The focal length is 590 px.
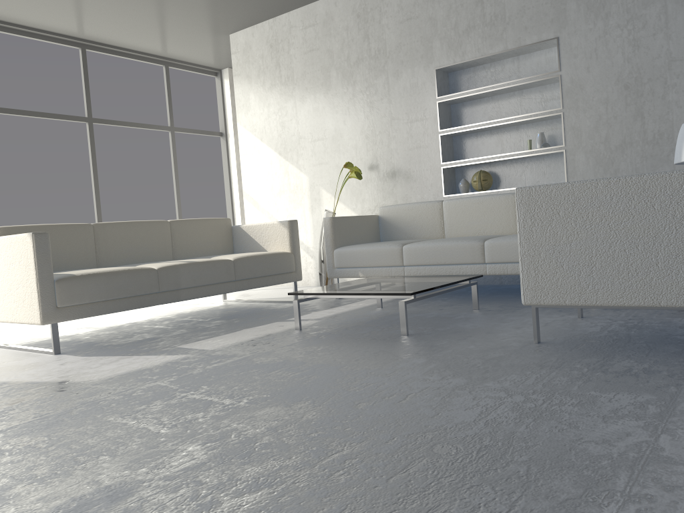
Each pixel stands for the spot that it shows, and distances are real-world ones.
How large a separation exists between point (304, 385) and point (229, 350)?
79 cm

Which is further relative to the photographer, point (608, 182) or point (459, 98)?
point (459, 98)

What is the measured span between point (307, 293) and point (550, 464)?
191 centimetres

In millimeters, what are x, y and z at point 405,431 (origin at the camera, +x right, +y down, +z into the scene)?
(151, 414, 1399)

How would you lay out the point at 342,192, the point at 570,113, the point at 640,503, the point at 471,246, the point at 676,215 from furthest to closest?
the point at 342,192 → the point at 570,113 → the point at 471,246 → the point at 676,215 → the point at 640,503

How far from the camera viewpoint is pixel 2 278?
2.99 m

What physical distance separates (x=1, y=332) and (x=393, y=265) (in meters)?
2.59

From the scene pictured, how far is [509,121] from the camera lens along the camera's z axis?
4222mm

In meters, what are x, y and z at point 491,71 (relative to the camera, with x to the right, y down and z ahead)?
(1.13, -1.41, 4.50)

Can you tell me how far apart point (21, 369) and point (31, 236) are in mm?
632

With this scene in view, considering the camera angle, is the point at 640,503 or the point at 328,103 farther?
the point at 328,103

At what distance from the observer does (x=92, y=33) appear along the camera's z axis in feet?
18.1

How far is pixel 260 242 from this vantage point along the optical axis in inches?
172

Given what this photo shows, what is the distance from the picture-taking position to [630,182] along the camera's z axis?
6.39ft

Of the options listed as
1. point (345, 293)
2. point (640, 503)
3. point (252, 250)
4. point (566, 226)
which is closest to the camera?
point (640, 503)

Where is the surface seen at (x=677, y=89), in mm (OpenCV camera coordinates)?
(2035, -1014, 3591)

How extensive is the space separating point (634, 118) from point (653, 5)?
26.9 inches

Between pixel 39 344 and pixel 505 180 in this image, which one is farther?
pixel 505 180

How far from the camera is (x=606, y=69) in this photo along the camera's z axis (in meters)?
3.82

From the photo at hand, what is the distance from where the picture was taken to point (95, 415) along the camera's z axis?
1.75 m

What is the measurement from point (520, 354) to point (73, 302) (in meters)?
2.10

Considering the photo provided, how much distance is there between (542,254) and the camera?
2.14 metres

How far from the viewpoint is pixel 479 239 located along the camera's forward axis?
11.8ft
